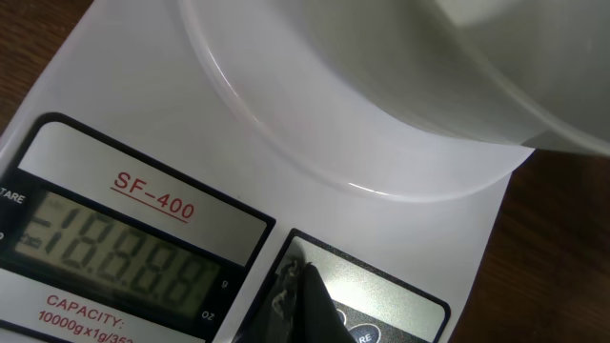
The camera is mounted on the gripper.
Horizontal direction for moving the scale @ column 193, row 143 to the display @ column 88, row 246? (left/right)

left

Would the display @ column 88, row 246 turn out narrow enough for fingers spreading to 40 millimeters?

yes

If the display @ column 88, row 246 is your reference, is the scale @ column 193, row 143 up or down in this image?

up

